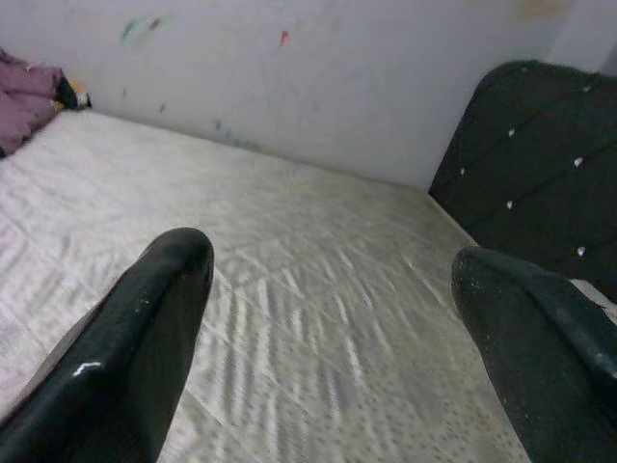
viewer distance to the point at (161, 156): 109 cm.
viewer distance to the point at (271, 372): 56 cm.
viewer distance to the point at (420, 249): 108 cm.
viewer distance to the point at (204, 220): 86 cm.
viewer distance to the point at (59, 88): 112 cm.
